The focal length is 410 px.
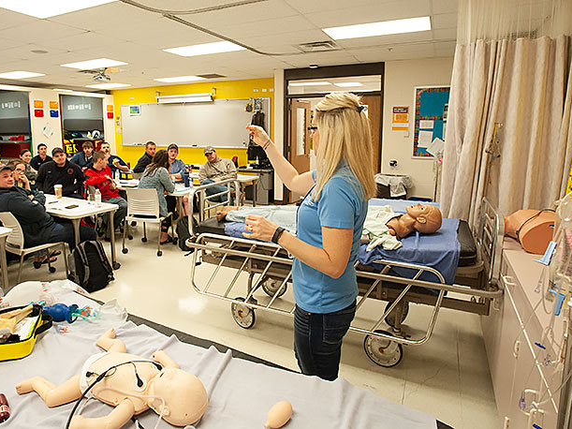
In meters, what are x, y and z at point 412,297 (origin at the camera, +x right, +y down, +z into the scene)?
(0.79, 0.53, 2.70)

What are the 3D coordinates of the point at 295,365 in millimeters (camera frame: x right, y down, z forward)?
(59, 1035, 2846)

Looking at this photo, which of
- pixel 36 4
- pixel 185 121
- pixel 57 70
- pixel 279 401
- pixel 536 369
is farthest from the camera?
pixel 185 121

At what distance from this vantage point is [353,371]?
9.22ft

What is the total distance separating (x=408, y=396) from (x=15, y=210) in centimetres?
367

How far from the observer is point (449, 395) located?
8.53ft

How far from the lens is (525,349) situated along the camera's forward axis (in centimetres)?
176

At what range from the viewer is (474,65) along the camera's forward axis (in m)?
3.00

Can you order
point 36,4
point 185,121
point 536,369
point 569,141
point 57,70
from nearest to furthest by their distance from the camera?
point 536,369 < point 569,141 < point 36,4 < point 57,70 < point 185,121

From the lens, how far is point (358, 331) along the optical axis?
2603mm

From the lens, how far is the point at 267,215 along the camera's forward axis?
11.1ft

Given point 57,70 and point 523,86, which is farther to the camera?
point 57,70

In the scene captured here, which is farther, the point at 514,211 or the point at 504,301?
the point at 514,211

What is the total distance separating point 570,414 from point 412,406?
156 cm

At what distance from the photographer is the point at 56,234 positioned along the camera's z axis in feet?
13.4

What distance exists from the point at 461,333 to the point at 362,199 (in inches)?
91.0

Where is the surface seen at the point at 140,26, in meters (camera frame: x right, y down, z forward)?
(-1.59, -2.05, 4.40)

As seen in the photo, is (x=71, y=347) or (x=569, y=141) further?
(x=569, y=141)

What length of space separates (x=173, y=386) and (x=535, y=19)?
310 centimetres

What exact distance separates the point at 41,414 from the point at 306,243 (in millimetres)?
1056

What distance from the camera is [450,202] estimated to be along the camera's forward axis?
3288 mm

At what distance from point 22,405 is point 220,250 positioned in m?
1.80

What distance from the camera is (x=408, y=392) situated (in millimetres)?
2623
